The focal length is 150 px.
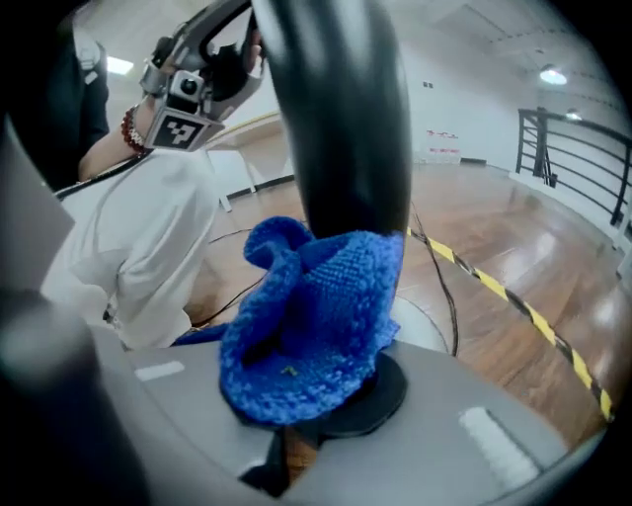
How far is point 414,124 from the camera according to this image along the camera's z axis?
65.41 inches

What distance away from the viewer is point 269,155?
6.711 feet

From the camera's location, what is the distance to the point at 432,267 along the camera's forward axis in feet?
1.236

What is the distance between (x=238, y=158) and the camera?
202.2 centimetres

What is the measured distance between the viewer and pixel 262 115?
3.205 feet

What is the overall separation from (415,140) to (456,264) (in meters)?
2.542

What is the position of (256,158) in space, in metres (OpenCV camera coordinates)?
(-0.980, -1.452, 2.052)

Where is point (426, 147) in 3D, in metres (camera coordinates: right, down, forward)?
(1.737, -1.647, 1.804)

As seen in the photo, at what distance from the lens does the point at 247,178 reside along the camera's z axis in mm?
2216

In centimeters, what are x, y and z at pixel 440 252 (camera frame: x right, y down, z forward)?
(40.5, 0.8, 41.1)

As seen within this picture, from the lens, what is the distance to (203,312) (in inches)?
15.21

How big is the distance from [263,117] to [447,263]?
1597mm

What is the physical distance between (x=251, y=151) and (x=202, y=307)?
244.5 centimetres

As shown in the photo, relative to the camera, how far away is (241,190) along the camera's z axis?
7.603 feet

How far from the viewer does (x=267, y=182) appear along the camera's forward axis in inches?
89.74
